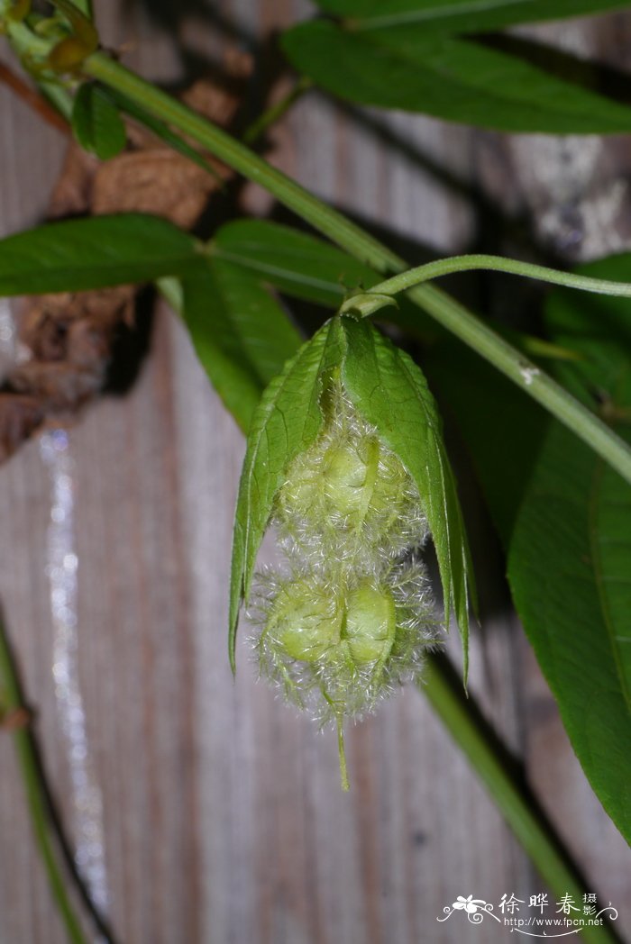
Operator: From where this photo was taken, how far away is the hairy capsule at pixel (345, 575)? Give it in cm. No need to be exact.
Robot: 13 centimetres
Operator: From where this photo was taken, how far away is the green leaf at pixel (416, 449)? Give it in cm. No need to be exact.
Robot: 12 centimetres
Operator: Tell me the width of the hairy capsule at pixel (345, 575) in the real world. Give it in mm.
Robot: 16 millimetres
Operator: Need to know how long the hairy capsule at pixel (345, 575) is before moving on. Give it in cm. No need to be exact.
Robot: 4 centimetres
